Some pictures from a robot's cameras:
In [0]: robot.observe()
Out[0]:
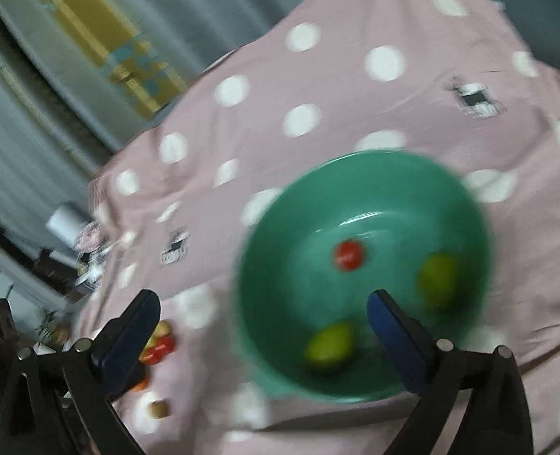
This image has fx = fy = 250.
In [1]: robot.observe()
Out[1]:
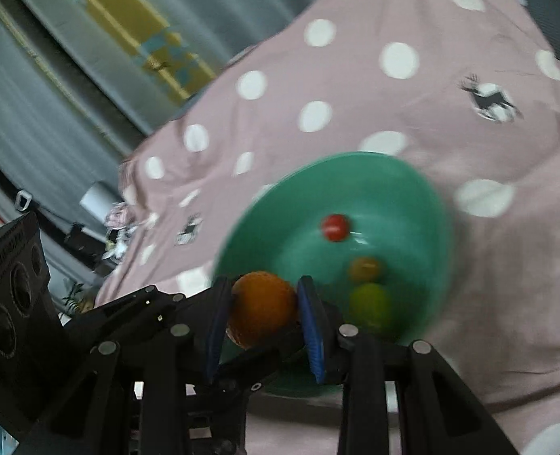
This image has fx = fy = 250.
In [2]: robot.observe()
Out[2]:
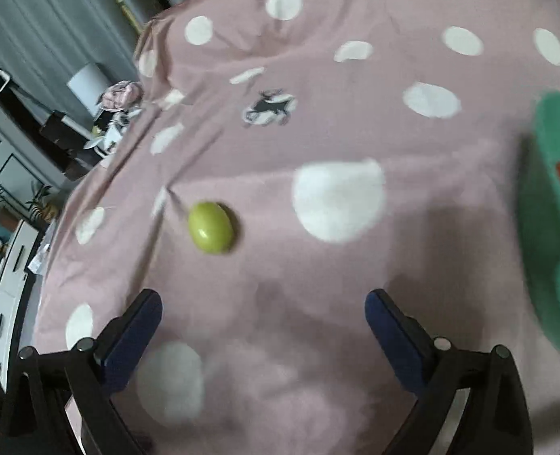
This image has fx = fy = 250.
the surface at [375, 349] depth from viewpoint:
122 millimetres
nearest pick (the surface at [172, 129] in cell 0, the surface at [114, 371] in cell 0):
the surface at [114, 371] in cell 0
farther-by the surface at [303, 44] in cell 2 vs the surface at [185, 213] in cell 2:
138 millimetres
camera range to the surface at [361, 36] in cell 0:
336 millimetres
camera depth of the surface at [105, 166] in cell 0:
579 millimetres
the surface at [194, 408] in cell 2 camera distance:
131 millimetres
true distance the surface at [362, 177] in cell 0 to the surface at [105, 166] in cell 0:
699 millimetres
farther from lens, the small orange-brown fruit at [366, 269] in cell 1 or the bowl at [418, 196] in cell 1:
the small orange-brown fruit
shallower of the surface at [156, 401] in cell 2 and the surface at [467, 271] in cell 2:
the surface at [467, 271] in cell 2
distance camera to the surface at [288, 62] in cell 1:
437 millimetres
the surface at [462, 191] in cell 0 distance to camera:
142 millimetres
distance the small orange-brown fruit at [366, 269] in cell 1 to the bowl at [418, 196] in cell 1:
75 millimetres
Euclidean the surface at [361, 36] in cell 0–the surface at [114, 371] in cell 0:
526 millimetres
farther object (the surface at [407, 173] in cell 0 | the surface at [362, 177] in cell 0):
the surface at [362, 177] in cell 0
